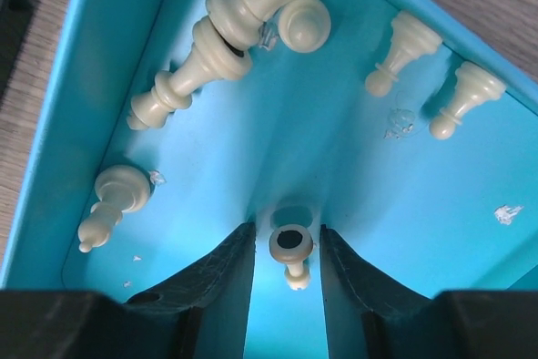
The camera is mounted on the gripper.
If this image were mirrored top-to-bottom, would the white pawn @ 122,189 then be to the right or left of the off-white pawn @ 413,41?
left
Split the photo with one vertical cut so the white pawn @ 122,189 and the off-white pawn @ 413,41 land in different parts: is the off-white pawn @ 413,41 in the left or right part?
right
